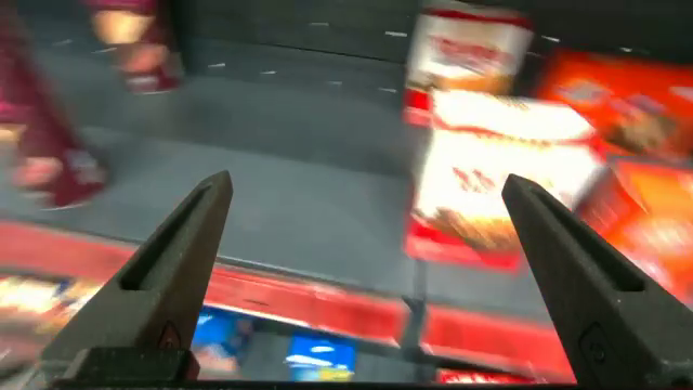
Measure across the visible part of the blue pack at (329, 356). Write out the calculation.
Actual size ~ 9.9 cm
Edges: (287, 356), (354, 356)
Apparent size = 354 - 287 = 67 px
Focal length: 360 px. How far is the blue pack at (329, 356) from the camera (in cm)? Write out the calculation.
Depth = focal length * actual size / apparent size = 360 * 9.9 / 67 = 53.2 cm
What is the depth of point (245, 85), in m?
0.47
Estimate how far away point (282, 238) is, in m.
0.32
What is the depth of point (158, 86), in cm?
45.7
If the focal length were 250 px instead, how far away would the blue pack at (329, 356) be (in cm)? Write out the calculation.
Depth = focal length * actual size / apparent size = 250 * 9.9 / 67 = 36.9 cm
